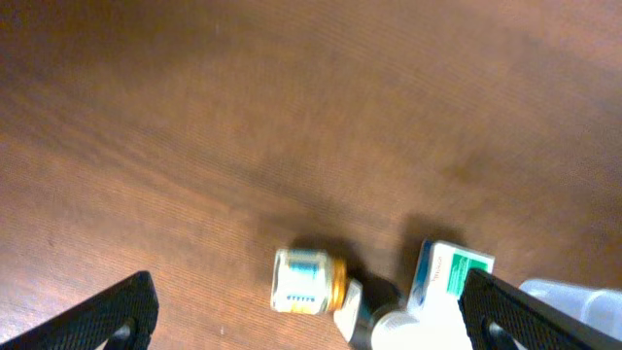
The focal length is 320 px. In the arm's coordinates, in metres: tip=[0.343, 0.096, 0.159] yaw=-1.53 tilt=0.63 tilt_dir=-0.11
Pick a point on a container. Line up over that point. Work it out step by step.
Container: pixel (309, 278)
Where the gripper would land: (288, 253)
Error right in the picture ≈ 0.014 m
Error up in the picture ≈ -0.016 m
Picture right, in the arm's axes = (cos(yaw), sin(yaw)) = (cos(-1.53), sin(-1.53)) = (0.041, -0.999)
Picture up, in the arm's axes = (-sin(yaw), cos(yaw)) = (0.999, 0.041)
Move = error right · picture right + error up · picture up = 0.014 · (0.041, -0.999) + (-0.016) · (0.999, 0.041) = (-0.015, -0.015) m
Goal = tip + move = (0.343, 0.096) + (-0.015, -0.015) = (0.328, 0.081) m
Distance to move = √((-0.015)² + (-0.015)²) = 0.021 m
Lined up to begin with (within 0.02 m)? 0.021 ≥ 0.02, so no
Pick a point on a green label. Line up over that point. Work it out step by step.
Green label: pixel (463, 263)
Where the gripper would land: (288, 253)
Error right in the picture ≈ 0.137 m
Error up in the picture ≈ -0.008 m
Picture right, in the arm's axes = (cos(yaw), sin(yaw)) = (cos(-1.53), sin(-1.53)) = (0.041, -0.999)
Picture up, in the arm's axes = (-sin(yaw), cos(yaw)) = (0.999, 0.041)
Move = error right · picture right + error up · picture up = 0.137 · (0.041, -0.999) + (-0.008) · (0.999, 0.041) = (-0.002, -0.137) m
Goal = tip + move = (0.343, 0.096) + (-0.002, -0.137) = (0.341, -0.041) m
Distance to move = √((-0.002)² + (-0.137)²) = 0.137 m
Lined up to begin with (within 0.02 m)? 0.137 ≥ 0.02, so no
